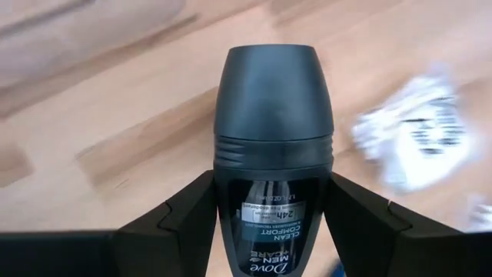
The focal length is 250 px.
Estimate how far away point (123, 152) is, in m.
0.185
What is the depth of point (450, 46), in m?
0.216
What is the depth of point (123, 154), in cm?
18.5
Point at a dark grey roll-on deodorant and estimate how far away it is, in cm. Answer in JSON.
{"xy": [273, 155], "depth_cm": 8.2}
